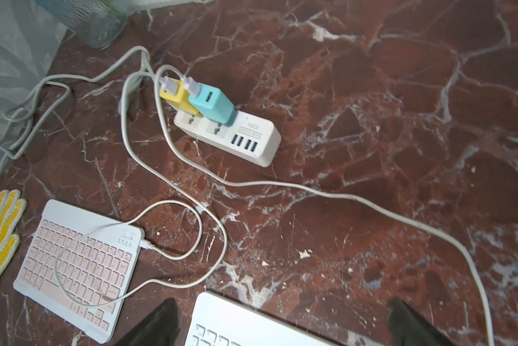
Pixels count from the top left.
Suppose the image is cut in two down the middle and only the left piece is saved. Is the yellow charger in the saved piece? yes
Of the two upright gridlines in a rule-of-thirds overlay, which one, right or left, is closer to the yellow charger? left
